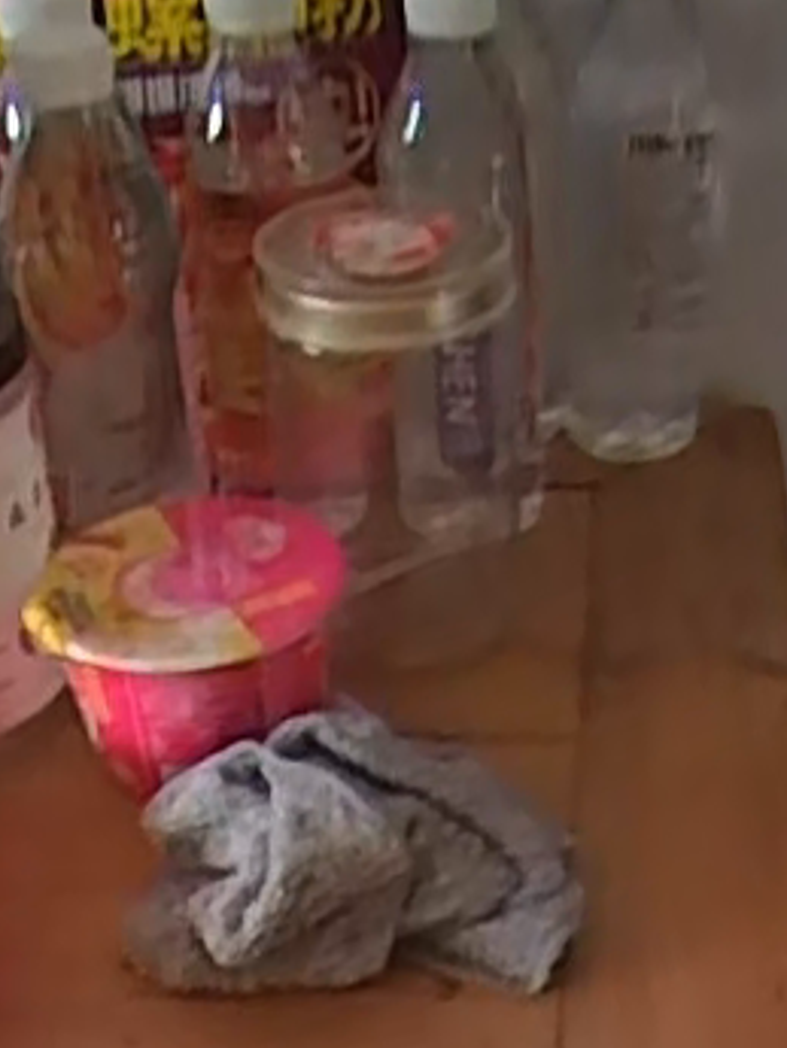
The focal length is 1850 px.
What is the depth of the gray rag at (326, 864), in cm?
55.4
